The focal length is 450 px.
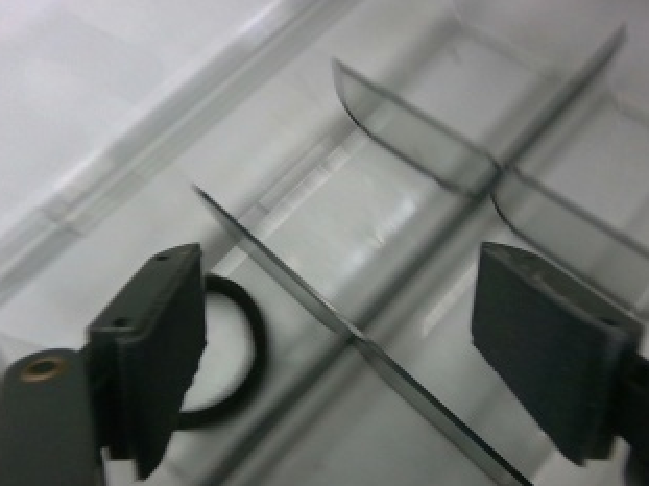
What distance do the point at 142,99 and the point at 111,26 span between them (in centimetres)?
5.3

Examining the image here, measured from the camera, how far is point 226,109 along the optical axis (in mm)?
173

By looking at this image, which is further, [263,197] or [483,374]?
[263,197]

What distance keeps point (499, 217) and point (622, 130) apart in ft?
0.17

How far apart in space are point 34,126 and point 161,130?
0.06m

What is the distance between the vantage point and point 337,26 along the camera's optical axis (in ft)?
0.61

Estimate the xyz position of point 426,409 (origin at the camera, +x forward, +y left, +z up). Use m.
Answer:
(0.121, -0.027, -0.044)

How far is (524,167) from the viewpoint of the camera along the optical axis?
149 mm

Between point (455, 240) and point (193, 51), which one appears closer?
point (455, 240)

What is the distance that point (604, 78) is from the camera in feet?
0.53

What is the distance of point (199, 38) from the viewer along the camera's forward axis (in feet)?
0.64

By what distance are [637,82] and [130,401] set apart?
0.598ft

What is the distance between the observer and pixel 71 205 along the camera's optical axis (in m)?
0.16

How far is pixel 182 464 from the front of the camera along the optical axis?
0.12m

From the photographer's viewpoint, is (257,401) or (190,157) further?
(190,157)

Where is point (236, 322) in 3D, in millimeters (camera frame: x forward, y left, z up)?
(136, 27, -24)

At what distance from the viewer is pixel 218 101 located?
0.18 metres

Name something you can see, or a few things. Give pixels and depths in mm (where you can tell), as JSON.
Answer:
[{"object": "thin divider wall", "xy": [362, 341], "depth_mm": 128}, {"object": "black ring", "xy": [241, 357]}]
